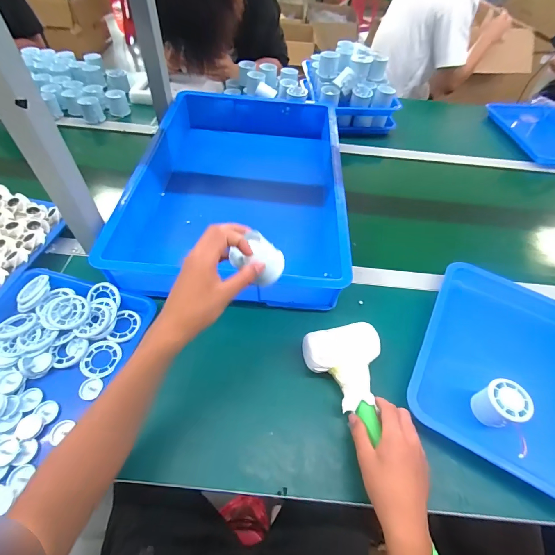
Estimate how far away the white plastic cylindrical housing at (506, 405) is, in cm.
45.2
